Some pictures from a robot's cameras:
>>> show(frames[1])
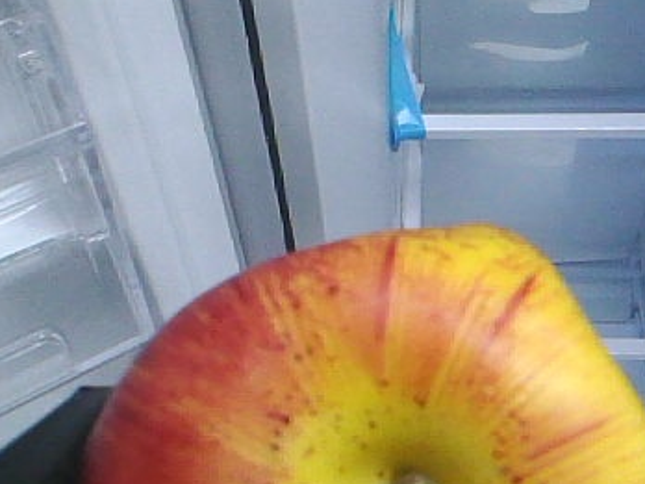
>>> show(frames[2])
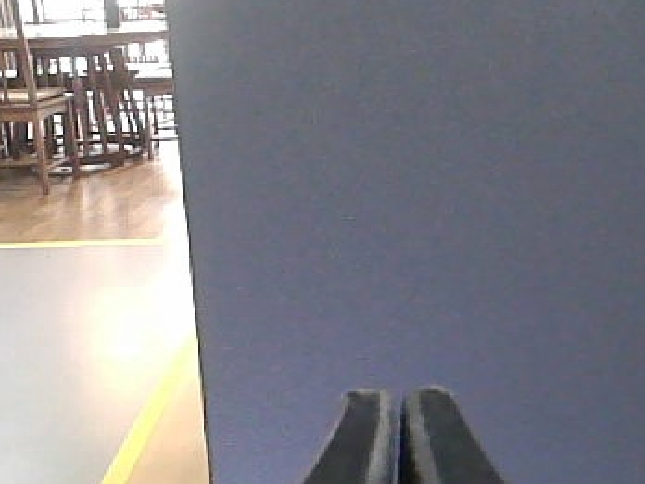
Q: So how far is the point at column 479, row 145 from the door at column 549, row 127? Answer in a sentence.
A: The estimated distance from the door at column 549, row 127 to the point at column 479, row 145 is 3.9 centimeters.
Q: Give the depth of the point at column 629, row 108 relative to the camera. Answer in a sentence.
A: Looking through the camera, the point at column 629, row 108 is about 47.7 centimeters away.
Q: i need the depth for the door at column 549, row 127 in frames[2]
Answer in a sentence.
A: The image puts the door at column 549, row 127 in frames[2] at a depth of 48.3 centimeters.
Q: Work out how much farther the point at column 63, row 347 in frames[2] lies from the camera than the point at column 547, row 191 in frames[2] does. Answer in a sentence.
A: The offset in depth of the point at column 63, row 347 in frames[2] relative to the point at column 547, row 191 in frames[2] is 226.9 centimeters.
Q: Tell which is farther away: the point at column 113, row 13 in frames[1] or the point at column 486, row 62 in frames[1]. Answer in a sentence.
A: Between the point at column 113, row 13 in frames[1] and the point at column 486, row 62 in frames[1], the greater distance from the camera belongs to the point at column 486, row 62 in frames[1].
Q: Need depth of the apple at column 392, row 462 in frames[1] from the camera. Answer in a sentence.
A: The depth at the apple at column 392, row 462 in frames[1] is 9.4 centimeters.
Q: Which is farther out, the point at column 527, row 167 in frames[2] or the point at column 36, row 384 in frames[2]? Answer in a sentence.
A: Seen from the camera, of the point at column 527, row 167 in frames[2] and the point at column 36, row 384 in frames[2] the further one is the point at column 36, row 384 in frames[2].
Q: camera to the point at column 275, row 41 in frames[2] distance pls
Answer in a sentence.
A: The depth of the point at column 275, row 41 in frames[2] is 48.0 centimeters.
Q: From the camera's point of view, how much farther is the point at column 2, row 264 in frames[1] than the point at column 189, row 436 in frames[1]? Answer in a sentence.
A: Relative to the camera, the point at column 2, row 264 in frames[1] is deeper than the point at column 189, row 436 in frames[1] by 20.7 centimeters.
